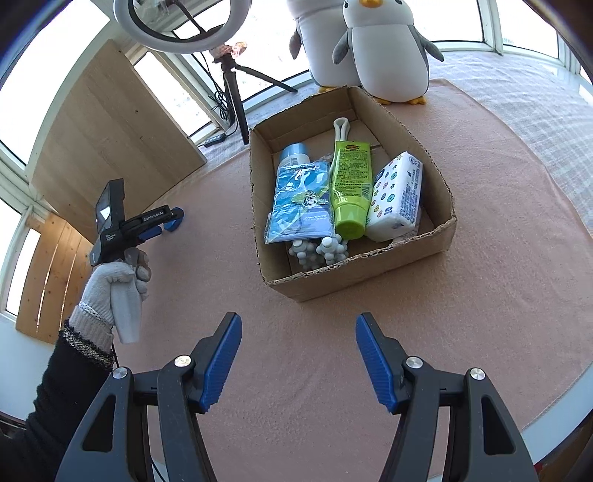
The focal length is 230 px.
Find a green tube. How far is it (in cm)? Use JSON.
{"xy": [350, 185], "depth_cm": 21.5}
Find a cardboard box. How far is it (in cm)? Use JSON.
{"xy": [373, 271], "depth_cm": 18.4}
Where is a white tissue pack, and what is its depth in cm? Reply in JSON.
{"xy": [397, 197], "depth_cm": 16.0}
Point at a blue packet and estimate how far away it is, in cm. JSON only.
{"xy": [300, 202], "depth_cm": 20.8}
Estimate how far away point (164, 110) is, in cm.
33.5
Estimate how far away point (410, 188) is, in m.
0.17
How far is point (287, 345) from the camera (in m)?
0.21
